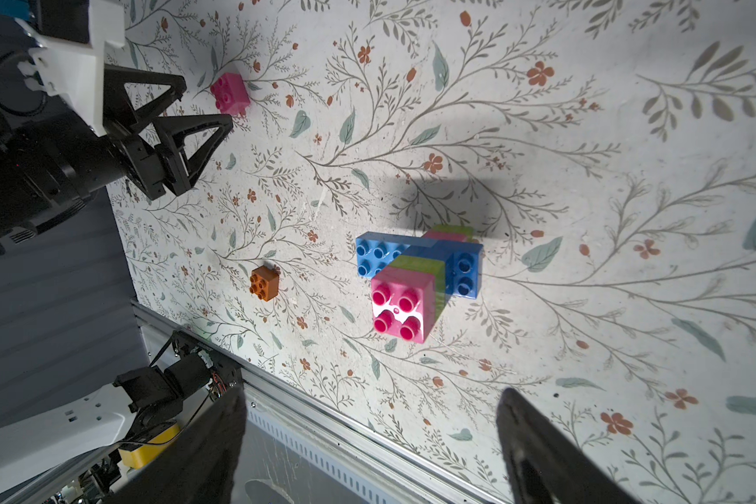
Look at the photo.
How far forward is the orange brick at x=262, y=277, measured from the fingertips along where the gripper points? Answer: 10.1 inches
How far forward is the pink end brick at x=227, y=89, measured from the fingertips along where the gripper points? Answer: 11.4 inches
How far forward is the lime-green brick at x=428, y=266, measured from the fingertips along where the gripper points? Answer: 3.6 inches
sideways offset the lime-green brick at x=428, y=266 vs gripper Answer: Right 1.2 inches
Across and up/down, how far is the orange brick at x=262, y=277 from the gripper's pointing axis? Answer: Left 5.8 inches; down 5.0 inches
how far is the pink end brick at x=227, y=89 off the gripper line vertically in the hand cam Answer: Up 3.1 inches
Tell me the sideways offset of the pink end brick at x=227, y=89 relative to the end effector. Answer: Left 6.4 inches
